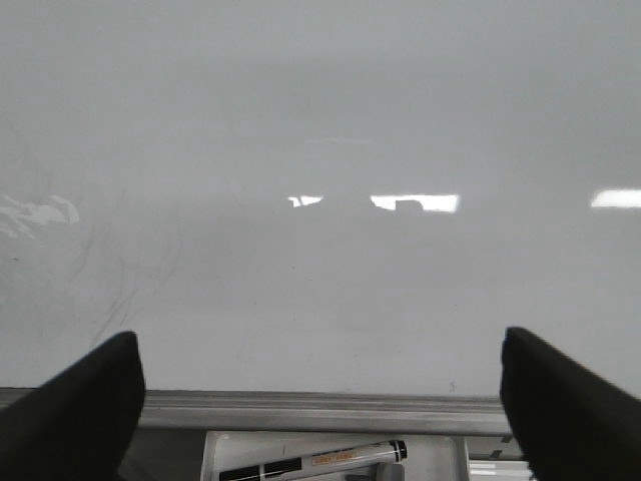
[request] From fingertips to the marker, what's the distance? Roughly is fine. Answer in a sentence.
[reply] The gap is 30 cm.
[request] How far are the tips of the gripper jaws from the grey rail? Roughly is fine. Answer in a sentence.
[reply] I'd put it at 15 cm.
